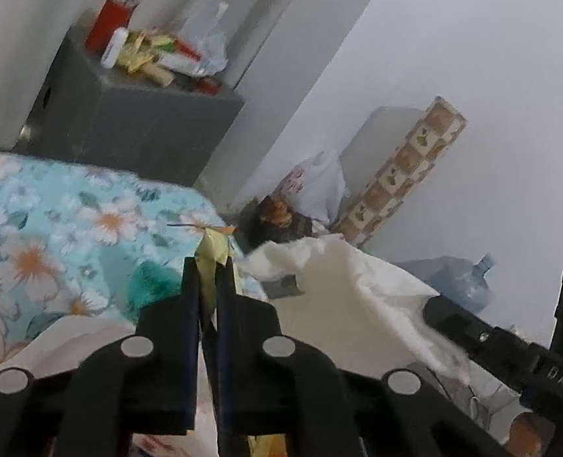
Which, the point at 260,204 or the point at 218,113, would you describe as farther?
the point at 260,204

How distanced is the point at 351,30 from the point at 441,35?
2.084 ft

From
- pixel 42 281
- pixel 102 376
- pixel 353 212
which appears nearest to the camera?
pixel 102 376

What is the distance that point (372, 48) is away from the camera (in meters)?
1.327

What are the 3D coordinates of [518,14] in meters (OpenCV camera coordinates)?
(1.060, -0.836, 1.322)

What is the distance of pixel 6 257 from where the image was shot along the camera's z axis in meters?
0.290

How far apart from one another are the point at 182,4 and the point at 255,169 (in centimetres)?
64.2

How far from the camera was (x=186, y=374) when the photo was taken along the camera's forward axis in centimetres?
8.1

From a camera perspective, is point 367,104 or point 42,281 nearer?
point 42,281

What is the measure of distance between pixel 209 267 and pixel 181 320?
27 millimetres

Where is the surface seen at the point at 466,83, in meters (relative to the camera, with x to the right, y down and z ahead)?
(0.810, -0.575, 1.506)

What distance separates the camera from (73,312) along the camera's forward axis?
304mm

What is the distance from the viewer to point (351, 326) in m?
0.230

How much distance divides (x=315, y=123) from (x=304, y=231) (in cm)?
40.1

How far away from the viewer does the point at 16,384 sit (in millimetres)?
68

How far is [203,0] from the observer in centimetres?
114.1

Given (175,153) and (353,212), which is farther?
(353,212)

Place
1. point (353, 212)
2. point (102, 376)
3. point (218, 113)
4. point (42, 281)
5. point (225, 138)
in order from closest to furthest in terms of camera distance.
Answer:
1. point (102, 376)
2. point (42, 281)
3. point (218, 113)
4. point (225, 138)
5. point (353, 212)

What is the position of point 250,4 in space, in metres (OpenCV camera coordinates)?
(-0.093, -0.831, 1.339)

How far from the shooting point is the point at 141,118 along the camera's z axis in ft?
3.198

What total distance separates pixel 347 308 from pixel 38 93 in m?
1.147

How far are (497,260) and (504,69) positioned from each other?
2.566ft

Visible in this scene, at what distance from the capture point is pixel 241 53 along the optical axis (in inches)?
55.66
